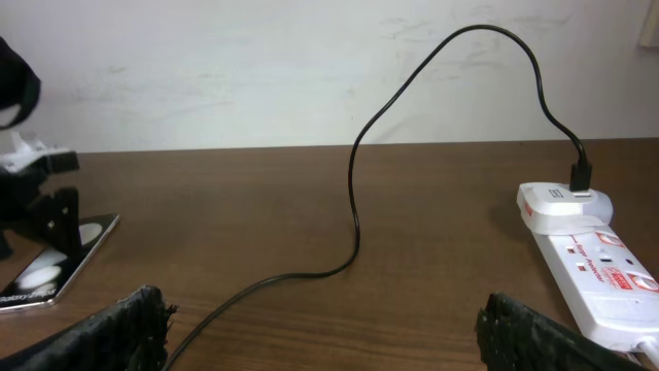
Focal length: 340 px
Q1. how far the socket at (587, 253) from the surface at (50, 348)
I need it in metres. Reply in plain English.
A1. The real-world distance between the socket at (587, 253) and the surface at (50, 348) is approximately 0.361 m.

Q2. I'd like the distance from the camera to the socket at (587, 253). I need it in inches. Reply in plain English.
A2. From the viewpoint of this photo, the socket at (587, 253) is 11.4 in away.

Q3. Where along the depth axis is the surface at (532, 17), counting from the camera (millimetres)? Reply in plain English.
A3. The estimated depth of the surface at (532, 17) from the camera is 477 mm.

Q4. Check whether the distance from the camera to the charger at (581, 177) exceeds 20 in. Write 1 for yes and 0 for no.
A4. 0

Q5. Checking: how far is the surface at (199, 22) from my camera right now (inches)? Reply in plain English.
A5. In this image, the depth of the surface at (199, 22) is roughly 22.4 in.

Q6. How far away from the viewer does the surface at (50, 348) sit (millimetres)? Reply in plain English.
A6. The distance from the camera to the surface at (50, 348) is 60 mm.

